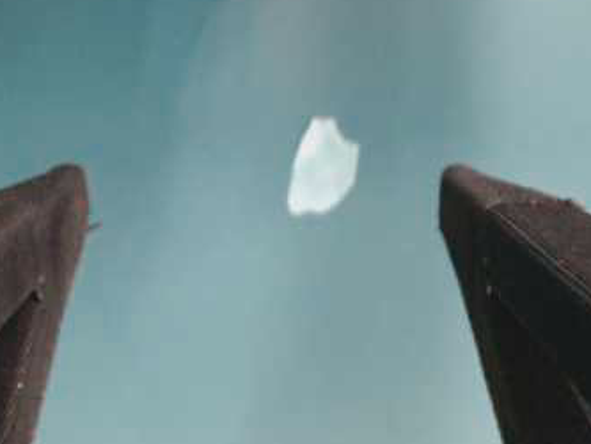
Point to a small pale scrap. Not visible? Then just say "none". (320,167)
